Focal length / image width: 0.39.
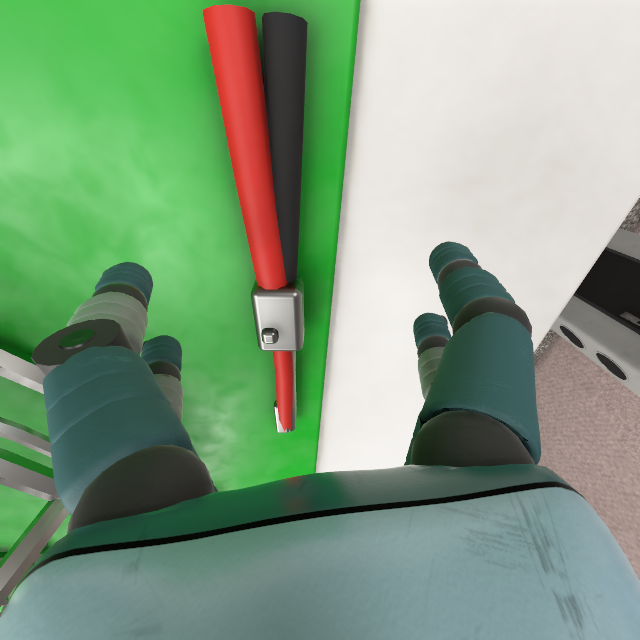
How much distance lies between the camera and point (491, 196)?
7.75 inches

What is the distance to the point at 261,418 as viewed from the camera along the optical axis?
0.300 m

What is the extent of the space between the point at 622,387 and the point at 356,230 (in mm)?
1619

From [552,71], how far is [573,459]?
185.5cm

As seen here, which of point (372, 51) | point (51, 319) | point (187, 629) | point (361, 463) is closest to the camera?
point (187, 629)

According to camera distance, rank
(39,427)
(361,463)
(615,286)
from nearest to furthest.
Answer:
(39,427) → (361,463) → (615,286)

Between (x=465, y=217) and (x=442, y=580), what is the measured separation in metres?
0.226

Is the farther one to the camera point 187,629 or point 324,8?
point 324,8

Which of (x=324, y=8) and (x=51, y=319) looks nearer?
(x=324, y=8)

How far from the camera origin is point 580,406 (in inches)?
52.37

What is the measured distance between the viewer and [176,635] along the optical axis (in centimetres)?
2.4

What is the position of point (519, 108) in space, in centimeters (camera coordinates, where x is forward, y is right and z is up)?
(16.7, 12.2, 12.9)

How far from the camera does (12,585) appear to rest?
0.162m

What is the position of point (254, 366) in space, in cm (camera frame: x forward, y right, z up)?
(25.4, -6.1, -4.3)

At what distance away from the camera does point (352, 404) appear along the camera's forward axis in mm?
320

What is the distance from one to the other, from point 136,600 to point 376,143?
204 mm

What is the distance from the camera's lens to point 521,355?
0.193ft

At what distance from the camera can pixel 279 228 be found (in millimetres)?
164

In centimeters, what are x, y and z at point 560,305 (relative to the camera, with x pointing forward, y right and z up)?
(26.6, 23.3, 1.4)

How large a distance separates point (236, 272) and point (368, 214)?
0.338ft

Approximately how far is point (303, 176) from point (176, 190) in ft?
0.250

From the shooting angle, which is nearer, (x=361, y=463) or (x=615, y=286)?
(x=361, y=463)

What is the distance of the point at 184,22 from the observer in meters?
0.125
